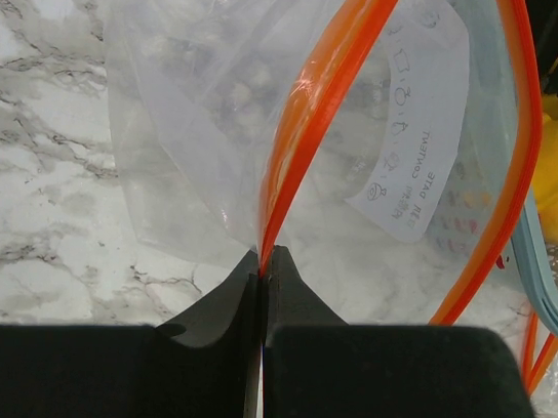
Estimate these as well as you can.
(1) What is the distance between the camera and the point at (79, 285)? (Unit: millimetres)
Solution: 351 mm
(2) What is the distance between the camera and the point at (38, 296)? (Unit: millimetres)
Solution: 346 mm
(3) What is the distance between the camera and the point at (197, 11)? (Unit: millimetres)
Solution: 347 mm
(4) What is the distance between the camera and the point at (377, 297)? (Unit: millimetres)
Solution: 391 mm
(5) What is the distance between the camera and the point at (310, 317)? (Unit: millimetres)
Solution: 81 mm
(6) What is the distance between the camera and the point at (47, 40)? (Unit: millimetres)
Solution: 339 mm
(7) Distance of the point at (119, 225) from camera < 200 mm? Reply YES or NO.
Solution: NO
